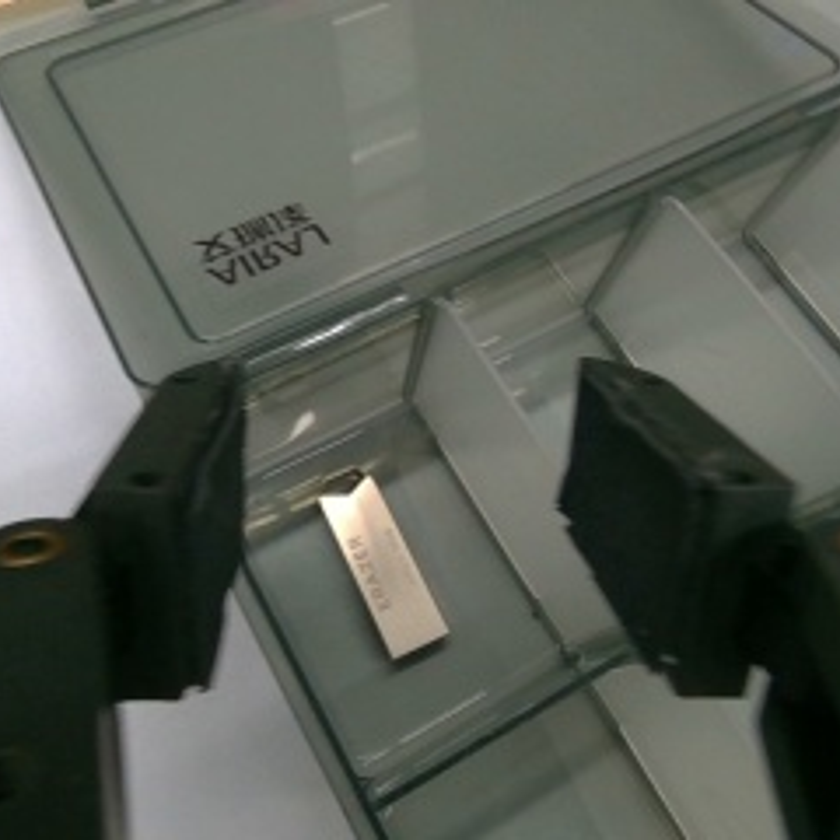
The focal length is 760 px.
Depth reading at the box? -> 182 millimeters.
Now find how far the lid at pixel <285, 148> is from the box at pixel <400, 201>. -> 32 millimeters.
Can you estimate how wide the small metal strip actually is? -> 12 millimeters.
Report the depth value at the lid at pixel <285, 148>. -> 187 millimeters.
Can u tell how long the small metal strip is -> 36 millimeters.
